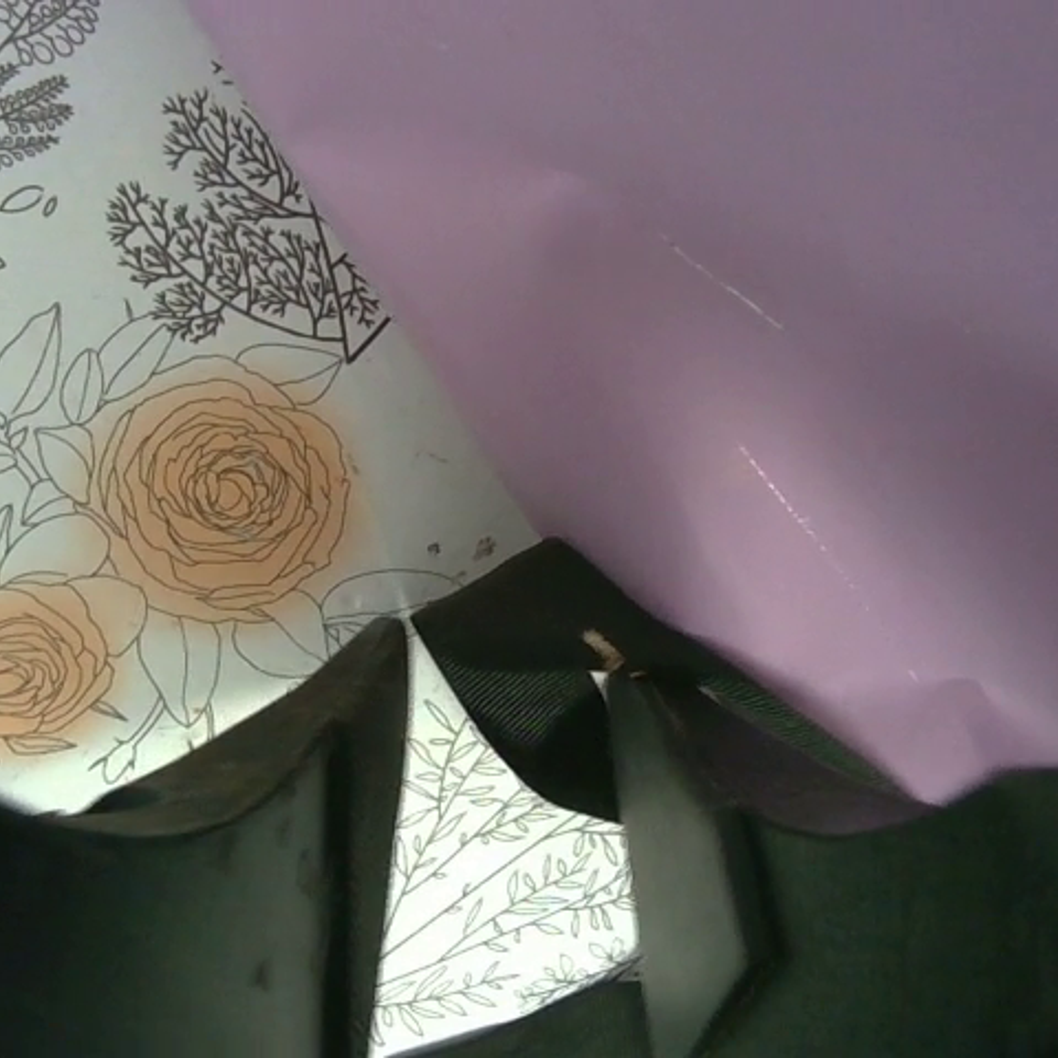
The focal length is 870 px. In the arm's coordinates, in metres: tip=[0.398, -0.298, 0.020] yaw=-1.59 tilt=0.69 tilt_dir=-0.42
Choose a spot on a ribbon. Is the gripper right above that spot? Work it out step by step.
Ribbon: pixel (519, 684)
Where the gripper would land: (505, 639)
Gap right in the image ~ 0.002 m
Gap up in the image ~ -0.008 m
Image right, in the arm's axes = (cos(yaw), sin(yaw)) = (cos(-1.59), sin(-1.59)) = (-0.019, -1.000)
Image up, in the arm's axes = (-sin(yaw), cos(yaw)) = (1.000, -0.019)
Move = gap right * image right + gap up * image up = 0.002 * (-0.019, -1.000) + (-0.008) * (1.000, -0.019) = (-0.008, -0.002) m
Goal = tip + move = (0.398, -0.298) + (-0.008, -0.002) = (0.390, -0.300) m
Length of the move = sqrt((-0.008)**2 + (-0.002)**2) = 0.008 m
Lined up (within 0.02 m)? 0.008 < 0.02, so yes
